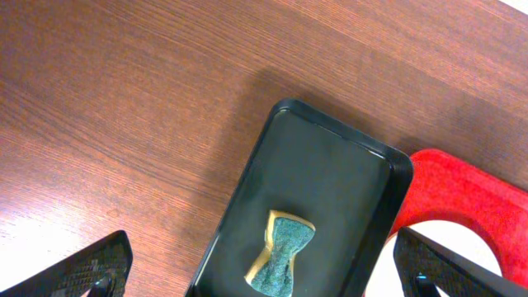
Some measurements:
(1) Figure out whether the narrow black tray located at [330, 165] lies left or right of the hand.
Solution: right
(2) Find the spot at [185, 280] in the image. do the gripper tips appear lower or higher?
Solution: higher
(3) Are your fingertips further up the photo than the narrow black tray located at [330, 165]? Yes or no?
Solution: no
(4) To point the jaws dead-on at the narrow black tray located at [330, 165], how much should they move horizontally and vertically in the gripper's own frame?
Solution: right: 8.4 centimeters and down: 9.9 centimeters
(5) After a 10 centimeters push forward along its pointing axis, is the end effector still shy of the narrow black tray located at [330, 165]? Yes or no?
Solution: yes
